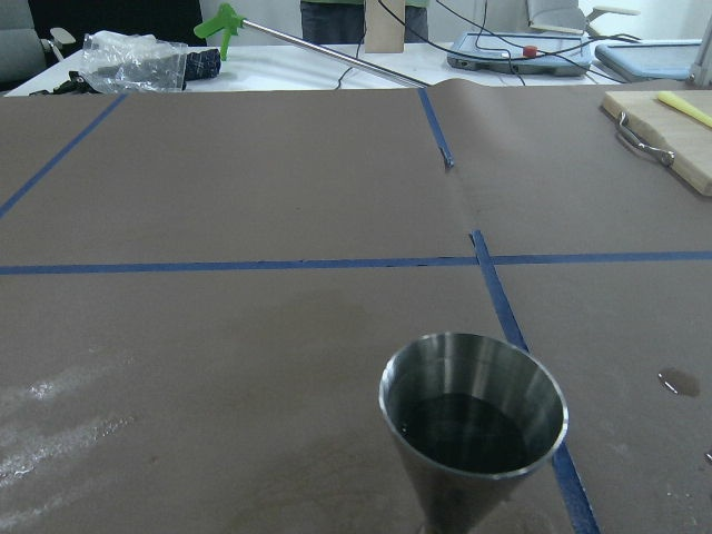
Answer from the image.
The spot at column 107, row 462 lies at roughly 25.1 cm from the camera.
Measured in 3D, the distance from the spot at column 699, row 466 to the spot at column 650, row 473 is 2.5 cm.
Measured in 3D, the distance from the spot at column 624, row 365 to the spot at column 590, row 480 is 8.5 cm.
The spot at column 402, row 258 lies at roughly 38.5 cm from the camera.
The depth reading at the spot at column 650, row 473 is 24.2 cm.
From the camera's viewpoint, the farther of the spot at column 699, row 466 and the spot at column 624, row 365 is the spot at column 624, row 365.
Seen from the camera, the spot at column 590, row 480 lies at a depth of 23.9 cm.
